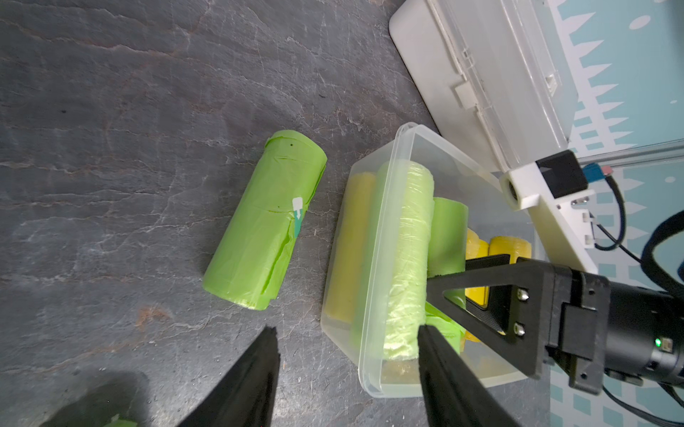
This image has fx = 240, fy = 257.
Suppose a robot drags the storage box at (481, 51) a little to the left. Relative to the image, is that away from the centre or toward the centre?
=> Toward the centre.
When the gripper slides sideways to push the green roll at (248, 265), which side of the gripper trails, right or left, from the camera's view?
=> Right.
